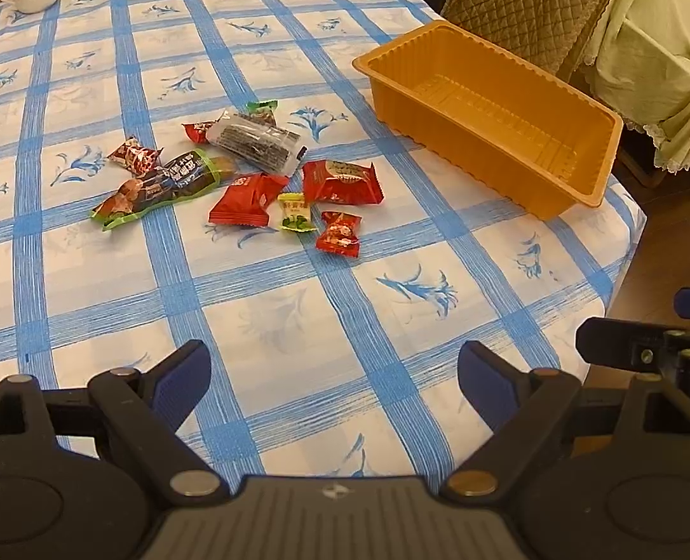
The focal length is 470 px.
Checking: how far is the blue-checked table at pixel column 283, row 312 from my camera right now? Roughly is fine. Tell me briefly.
Somewhere near 13 inches.
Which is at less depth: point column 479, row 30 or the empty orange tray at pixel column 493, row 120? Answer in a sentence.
That would be the empty orange tray at pixel column 493, row 120.
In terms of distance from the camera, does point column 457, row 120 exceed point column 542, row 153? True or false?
false
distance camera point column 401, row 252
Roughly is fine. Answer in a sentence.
The depth is 15 inches.
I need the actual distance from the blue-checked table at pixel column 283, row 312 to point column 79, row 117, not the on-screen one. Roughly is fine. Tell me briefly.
approx 12 inches
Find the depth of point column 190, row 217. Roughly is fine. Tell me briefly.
15 inches or so.
